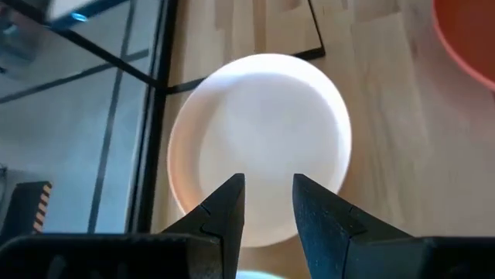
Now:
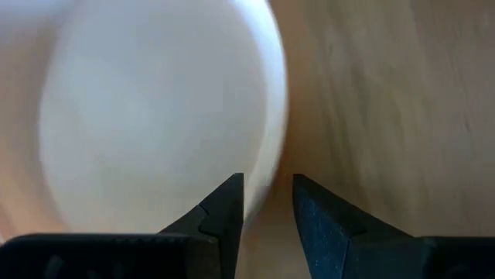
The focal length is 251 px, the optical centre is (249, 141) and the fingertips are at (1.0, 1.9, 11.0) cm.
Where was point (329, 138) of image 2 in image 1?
[374, 182]
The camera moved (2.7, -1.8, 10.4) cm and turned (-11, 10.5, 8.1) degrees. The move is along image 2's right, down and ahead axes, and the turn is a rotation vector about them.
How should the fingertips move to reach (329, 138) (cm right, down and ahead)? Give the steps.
Same point in image 1: (374, 182)
Lens distortion: small
Without the rotation = (374, 182) rotated by (11, -10.5, -8.1) degrees = (321, 119)
Disparity in y = 119 − 138 = -19 px
Pixels from centre = 119 − 141 = -22 px
Depth = (focal length × move down − pixels from centre × move ahead) / disparity = (251 × (-1.8) − (-22) × 10.4) / (-19) = (-451.8 − (-228.8)) / (-19) = -223 / (-19) = 11.7 cm
Right of the camera = (x − centre x) × depth / focal length = (329 − 249) × 11.7 / 251 = 3.7 cm
Down from the camera = (y − centre y) × depth / focal length = (138 − 141) × 11.7 / 251 = -0.1 cm
Offset = (right, down, depth) − fingertips = (3.7, -0.1, 11.7) − (1.0, 1.9, 11.0) = (2.7, -2.0, 0.7) cm
Between the fingers? maybe
